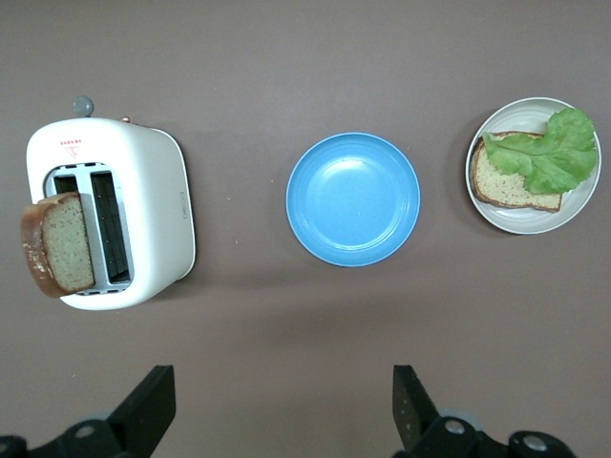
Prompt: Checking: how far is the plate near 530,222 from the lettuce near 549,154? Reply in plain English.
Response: Around 4.1 inches, point to point.

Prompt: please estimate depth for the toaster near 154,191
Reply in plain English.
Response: 17.4 inches from the camera.

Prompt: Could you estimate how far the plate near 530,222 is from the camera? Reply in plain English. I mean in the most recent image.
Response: 22.2 inches from the camera.

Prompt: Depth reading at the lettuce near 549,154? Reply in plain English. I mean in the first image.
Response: The camera is 21.1 inches from the lettuce near 549,154.

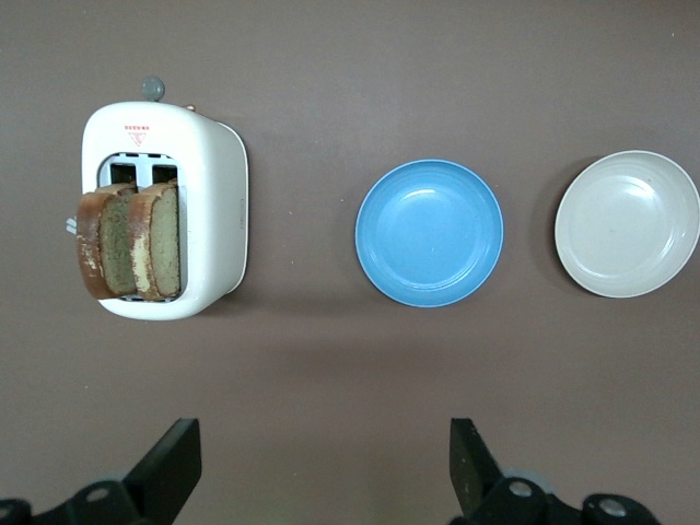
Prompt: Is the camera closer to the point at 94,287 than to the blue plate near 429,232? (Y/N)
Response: Y.

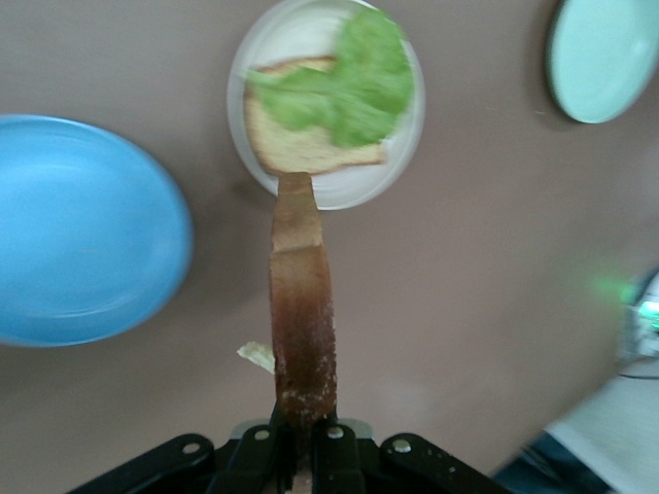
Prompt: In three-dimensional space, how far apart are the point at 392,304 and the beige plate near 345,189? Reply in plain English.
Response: approx 7.3 inches

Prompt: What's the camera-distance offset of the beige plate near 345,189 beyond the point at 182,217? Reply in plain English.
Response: Around 2.8 inches deeper.

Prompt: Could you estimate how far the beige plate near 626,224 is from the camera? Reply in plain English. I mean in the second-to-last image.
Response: Roughly 22.9 inches.

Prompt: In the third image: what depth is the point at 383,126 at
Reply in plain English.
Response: Close to 16.0 inches.

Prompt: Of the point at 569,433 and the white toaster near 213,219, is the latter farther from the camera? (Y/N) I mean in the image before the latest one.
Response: N.

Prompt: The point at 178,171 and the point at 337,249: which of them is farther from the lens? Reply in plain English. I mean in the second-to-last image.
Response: The point at 337,249 is the more distant one.

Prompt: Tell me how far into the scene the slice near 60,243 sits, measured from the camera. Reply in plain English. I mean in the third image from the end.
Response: Somewhere near 14.9 inches.

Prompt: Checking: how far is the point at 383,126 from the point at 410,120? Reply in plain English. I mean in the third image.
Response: They're about 2.0 inches apart.

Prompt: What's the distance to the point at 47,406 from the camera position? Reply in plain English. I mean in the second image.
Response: Roughly 24.8 inches from the viewpoint.

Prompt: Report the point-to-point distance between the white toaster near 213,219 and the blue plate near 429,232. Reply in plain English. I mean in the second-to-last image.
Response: Best guess: 11.3 inches.

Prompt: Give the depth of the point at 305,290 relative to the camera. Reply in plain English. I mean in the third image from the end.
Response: Estimated at 23.4 inches.

